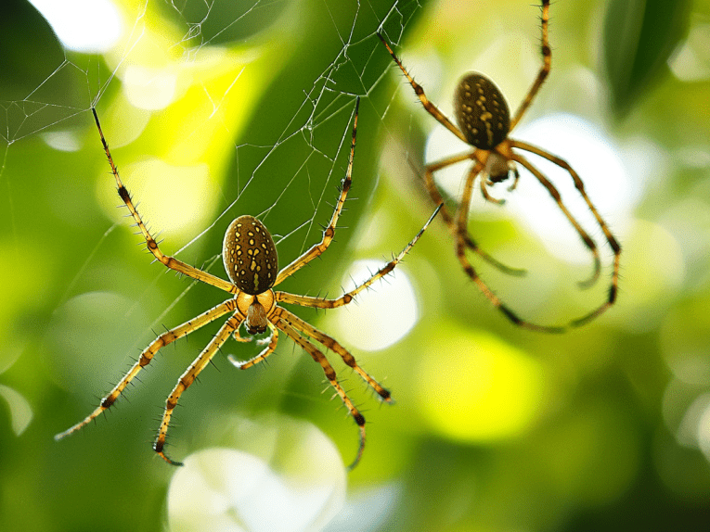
In reality, the spider seen at (251, 305) is 0.058 meters wide.
The depth of the spider seen at (251, 305) is 0.087 meters.
